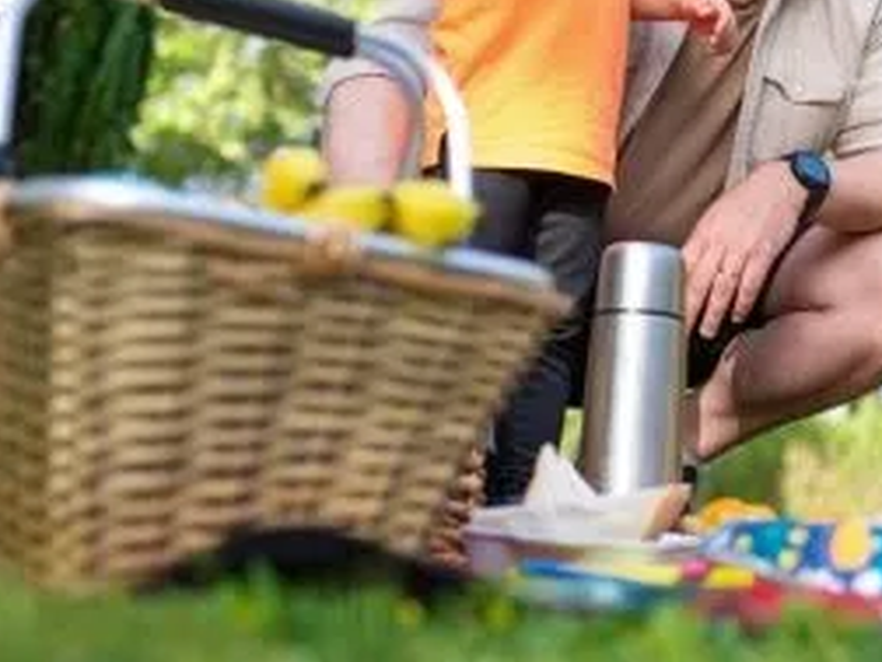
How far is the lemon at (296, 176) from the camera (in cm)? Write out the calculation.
Opposite edges: (257, 180), (327, 180)
True span parallel to the image plane ≈ 7.2 cm
Span in pixels = 327 − 257 = 70 px
Focal length ≈ 2500 px
Distance = focal length × true span / span in pixels = 2500 × 7.2 / 70 = 257.1 cm
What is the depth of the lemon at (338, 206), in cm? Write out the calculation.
Opposite edges: (304, 207), (389, 215)
True span parallel to the image plane ≈ 8.4 cm
Span in pixels = √((389 − 304)² + (215 − 207)²) = 85 px
Distance = focal length × true span / span in pixels = 2500 × 8.4 / 85 = 247.1 cm
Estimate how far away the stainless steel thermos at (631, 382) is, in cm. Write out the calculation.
Opposite edges: (647, 243), (627, 493)
True span parallel to the image plane ≈ 38.0 cm
Span in pixels = √((647 − 627)² + (493 − 243)²) = 251 px
Distance = focal length × true span / span in pixels = 2500 × 38.0 / 251 = 378.5 cm
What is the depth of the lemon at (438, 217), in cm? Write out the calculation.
Opposite edges: (391, 213), (477, 213)
True span parallel to the image plane ≈ 8.3 cm
Span in pixels = 477 − 391 = 86 px
Distance = focal length × true span / span in pixels = 2500 × 8.3 / 86 = 241.3 cm
